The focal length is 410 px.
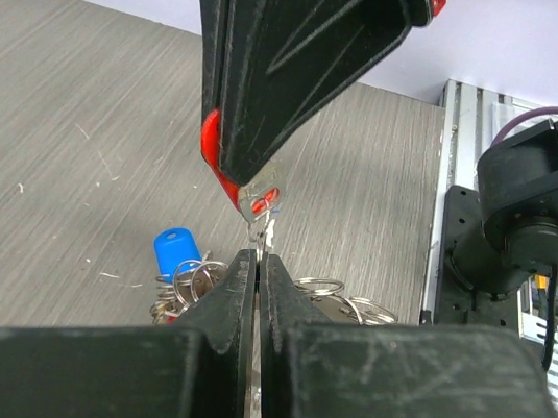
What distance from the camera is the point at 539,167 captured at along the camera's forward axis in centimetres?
28.6

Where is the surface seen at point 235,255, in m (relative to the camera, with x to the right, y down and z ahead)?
(-0.041, 0.043, 0.377)

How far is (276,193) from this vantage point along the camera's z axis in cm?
16.3

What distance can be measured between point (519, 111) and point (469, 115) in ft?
0.261

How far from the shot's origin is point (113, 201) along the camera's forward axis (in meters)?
0.393

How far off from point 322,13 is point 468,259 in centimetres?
29.9

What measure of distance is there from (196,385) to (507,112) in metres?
0.626

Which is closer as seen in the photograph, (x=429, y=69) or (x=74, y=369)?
(x=74, y=369)

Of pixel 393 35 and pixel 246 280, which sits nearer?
pixel 246 280

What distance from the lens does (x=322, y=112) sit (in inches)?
20.26

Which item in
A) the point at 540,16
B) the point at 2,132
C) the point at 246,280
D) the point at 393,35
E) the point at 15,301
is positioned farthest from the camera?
the point at 540,16

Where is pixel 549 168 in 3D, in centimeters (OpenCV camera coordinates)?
(18.2, -2.7, 28.2)

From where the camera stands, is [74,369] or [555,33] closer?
[74,369]

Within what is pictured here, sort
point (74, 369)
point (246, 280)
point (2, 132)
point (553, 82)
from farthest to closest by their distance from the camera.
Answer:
point (553, 82)
point (2, 132)
point (246, 280)
point (74, 369)

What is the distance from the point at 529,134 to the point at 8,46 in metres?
0.593

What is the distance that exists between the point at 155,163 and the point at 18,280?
0.171 meters

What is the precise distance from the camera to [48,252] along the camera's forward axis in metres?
0.351

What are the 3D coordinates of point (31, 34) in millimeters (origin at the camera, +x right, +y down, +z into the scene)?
(-333, -235, 534)

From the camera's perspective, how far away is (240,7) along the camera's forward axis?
11.4 centimetres

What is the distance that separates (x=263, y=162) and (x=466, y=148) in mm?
444

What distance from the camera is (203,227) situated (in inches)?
15.35

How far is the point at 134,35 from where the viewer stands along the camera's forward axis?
22.10 inches

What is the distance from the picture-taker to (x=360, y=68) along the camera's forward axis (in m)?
0.142
